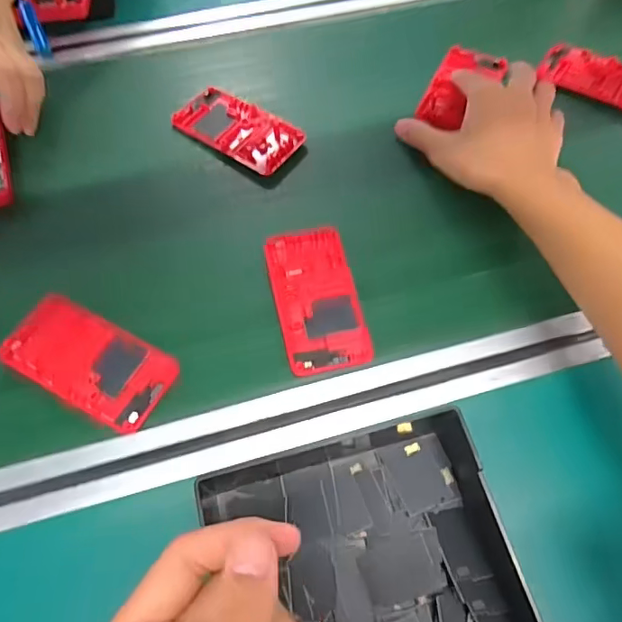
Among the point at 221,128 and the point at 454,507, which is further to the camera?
the point at 221,128

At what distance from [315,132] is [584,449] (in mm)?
581

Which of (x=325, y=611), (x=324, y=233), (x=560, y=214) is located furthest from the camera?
(x=324, y=233)

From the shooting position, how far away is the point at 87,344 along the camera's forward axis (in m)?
0.387

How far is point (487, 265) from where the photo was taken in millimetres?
450

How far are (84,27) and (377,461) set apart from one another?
1.841ft

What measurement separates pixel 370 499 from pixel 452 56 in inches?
17.75

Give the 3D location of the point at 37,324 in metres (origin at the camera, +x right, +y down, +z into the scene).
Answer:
(-0.206, 0.011, 0.393)

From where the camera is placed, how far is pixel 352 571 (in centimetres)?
31.0

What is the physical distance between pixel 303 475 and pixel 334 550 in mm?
48

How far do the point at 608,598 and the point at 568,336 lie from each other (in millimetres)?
173

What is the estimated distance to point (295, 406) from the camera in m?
0.373

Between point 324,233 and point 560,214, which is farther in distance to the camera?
point 324,233

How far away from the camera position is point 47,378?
0.377 m

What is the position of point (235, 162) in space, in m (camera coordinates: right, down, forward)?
(-0.068, -0.135, 0.476)

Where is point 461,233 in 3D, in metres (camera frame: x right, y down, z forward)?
(0.131, -0.068, 0.456)

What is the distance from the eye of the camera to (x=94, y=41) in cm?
58.7

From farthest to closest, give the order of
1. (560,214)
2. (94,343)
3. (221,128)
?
(221,128), (94,343), (560,214)

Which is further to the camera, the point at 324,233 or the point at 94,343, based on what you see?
the point at 324,233

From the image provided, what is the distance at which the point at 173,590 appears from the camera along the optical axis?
7.95 inches

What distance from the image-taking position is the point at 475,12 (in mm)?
694

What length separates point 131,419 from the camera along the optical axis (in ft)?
1.178

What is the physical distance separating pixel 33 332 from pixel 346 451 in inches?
9.77
